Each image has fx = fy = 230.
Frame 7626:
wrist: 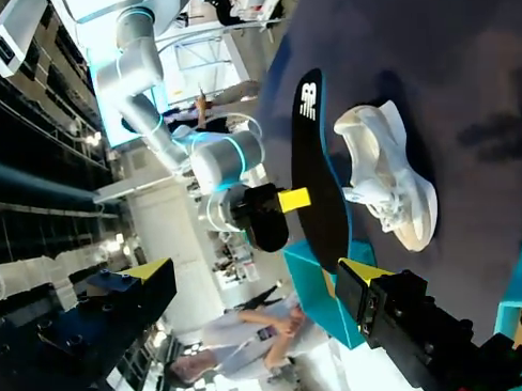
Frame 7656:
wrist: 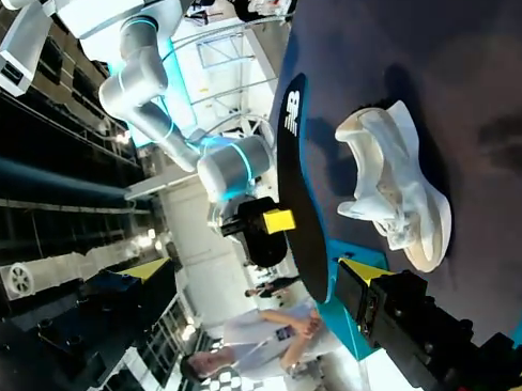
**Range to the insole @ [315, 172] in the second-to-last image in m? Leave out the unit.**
0.25

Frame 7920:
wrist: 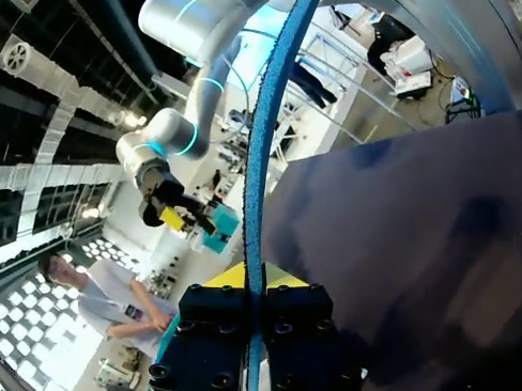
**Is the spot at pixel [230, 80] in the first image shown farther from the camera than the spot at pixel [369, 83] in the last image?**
yes

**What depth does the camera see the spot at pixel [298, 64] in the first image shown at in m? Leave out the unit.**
0.56

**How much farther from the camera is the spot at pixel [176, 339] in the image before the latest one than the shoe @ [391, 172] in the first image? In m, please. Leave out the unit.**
5.92

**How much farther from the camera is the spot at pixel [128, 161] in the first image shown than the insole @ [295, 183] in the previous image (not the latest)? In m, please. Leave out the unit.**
6.44

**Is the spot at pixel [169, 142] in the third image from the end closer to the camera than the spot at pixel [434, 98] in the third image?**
yes

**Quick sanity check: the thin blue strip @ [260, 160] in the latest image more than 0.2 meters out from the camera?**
no

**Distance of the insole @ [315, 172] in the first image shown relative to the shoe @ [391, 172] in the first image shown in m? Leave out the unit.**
0.15

